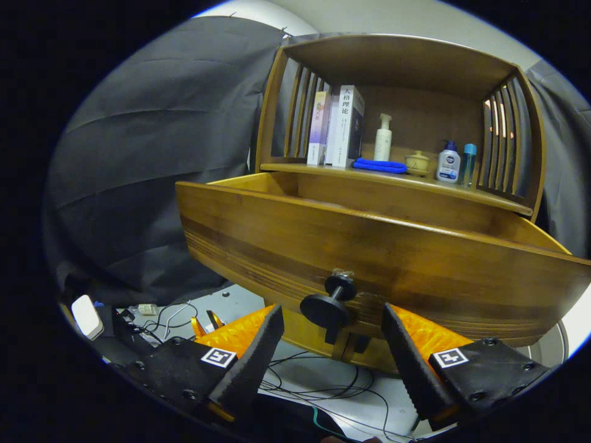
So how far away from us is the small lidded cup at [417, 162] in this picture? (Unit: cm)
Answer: 45.4 cm
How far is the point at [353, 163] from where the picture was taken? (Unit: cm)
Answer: 49.5 cm
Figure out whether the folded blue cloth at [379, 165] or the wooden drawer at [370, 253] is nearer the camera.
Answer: the wooden drawer
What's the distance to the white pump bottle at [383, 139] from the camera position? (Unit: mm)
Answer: 483 mm
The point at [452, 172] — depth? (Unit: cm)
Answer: 40.8 cm
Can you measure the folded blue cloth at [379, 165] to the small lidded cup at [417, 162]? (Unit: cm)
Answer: 12.2 cm
